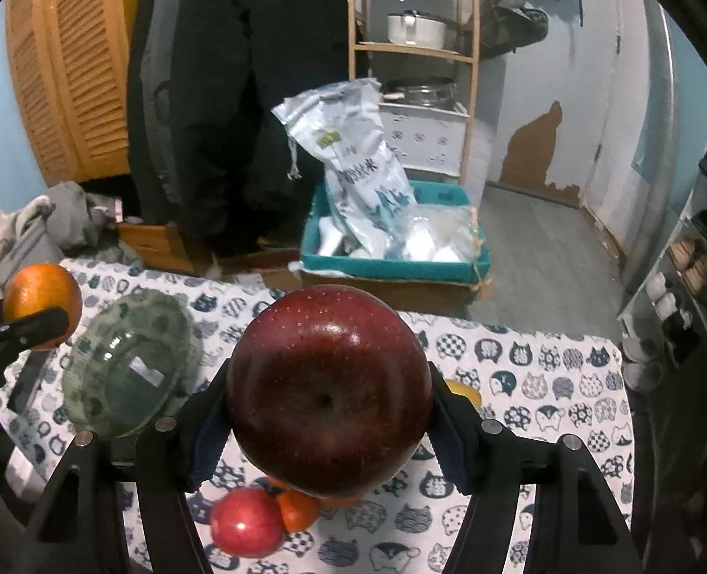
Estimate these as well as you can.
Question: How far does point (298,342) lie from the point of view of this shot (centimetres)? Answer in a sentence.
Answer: The camera is separated from point (298,342) by 7.8 cm.

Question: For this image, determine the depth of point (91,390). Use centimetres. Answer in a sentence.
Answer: Point (91,390) lies at roughly 31.0 cm from the camera.

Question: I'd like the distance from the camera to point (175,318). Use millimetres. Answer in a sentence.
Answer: The depth of point (175,318) is 398 mm.

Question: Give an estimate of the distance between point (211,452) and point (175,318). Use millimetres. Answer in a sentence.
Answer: As the crow flies, point (211,452) to point (175,318) is 400 mm.

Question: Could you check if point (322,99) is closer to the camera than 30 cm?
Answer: no

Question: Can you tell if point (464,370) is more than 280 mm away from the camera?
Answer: yes

